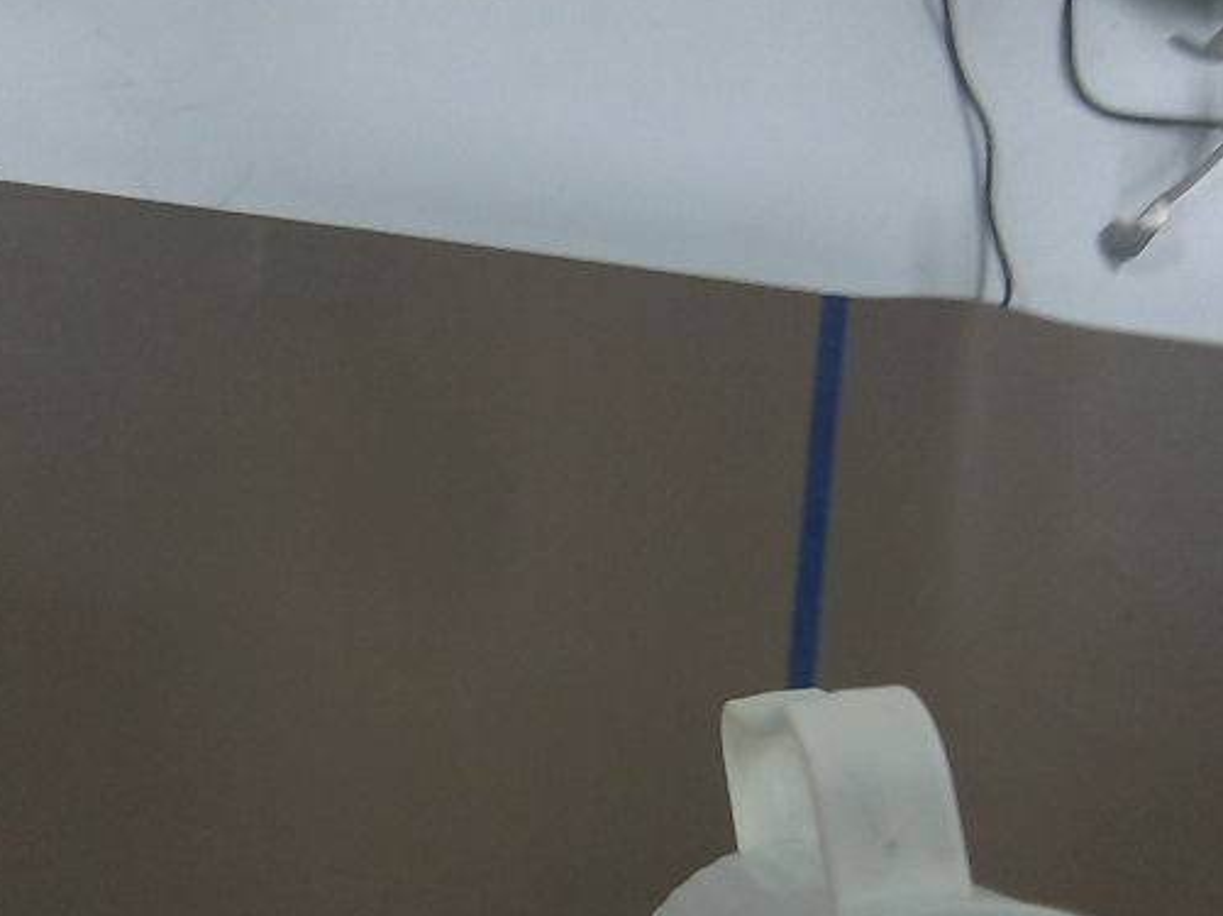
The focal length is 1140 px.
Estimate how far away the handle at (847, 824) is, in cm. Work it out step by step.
Physical size ≈ 3.3 cm
Endpoints: (831, 695), (858, 908)
Size in the image = √((858 − 831)² + (908 − 695)²) = 215 px
Distance from the camera = focal length × physical size ÷ size in the image = 1140 × 3.3 ÷ 215 = 17.5 cm
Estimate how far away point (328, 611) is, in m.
0.43
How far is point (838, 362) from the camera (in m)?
0.44
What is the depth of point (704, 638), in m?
0.43
